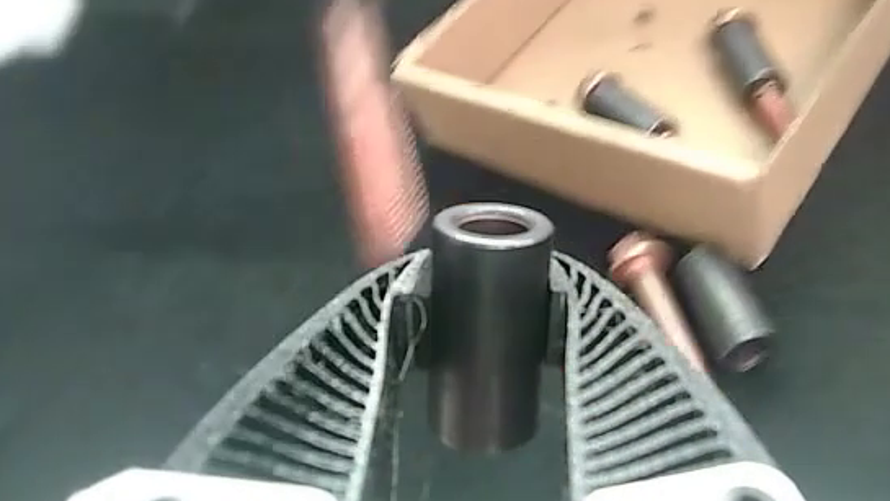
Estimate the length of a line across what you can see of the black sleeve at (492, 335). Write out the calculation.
Actual size ~ 4.1 cm
Edge pixels: (481, 454), (505, 204)
Size in pixels = sqrt((505 - 481)**2 + (454 - 204)**2) = 251 px
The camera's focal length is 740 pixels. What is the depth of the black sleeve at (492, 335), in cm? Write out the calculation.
Depth = focal length * actual size / size in pixels = 740 * 4.1 / 251 = 12.1 cm
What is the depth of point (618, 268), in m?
0.228
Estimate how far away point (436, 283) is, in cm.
11.8
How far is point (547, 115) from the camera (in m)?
0.245
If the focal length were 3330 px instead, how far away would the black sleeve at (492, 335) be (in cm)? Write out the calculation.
Depth = focal length * actual size / size in pixels = 3330 * 4.1 / 251 = 54.4 cm
